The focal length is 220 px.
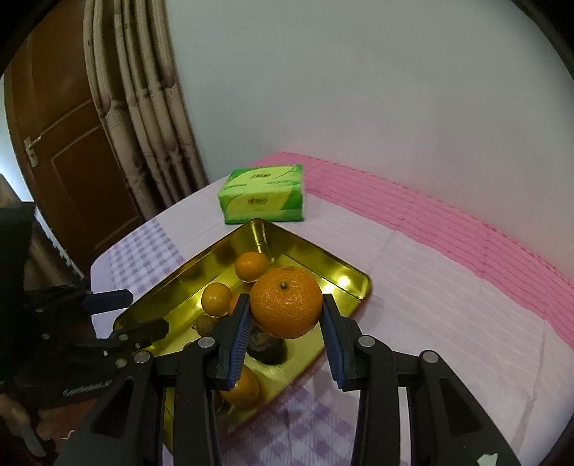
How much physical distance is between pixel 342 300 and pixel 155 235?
35.8 centimetres

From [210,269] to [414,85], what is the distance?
437 millimetres

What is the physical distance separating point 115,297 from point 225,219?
0.23m

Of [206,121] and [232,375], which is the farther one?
[206,121]

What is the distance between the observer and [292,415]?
0.15 meters

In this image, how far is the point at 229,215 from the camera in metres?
0.35

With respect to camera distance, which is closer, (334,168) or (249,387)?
(249,387)

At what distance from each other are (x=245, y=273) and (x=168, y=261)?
15.6cm

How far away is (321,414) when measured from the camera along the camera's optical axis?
5.74 inches

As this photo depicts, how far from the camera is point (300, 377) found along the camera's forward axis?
142 mm

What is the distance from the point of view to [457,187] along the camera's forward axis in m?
0.30

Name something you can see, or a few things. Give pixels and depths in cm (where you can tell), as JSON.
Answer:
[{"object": "tray", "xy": [172, 298], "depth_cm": 23.9}, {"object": "brown door", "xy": [72, 161]}]

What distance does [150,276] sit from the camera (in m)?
0.29

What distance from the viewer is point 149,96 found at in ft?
2.38

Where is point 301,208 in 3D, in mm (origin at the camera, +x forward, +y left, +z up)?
(330, -23, 53)

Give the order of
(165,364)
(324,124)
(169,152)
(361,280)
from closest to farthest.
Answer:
(165,364)
(361,280)
(324,124)
(169,152)

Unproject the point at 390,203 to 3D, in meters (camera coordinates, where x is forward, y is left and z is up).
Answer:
(0.359, -0.187, 0.072)

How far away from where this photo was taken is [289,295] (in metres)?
0.10
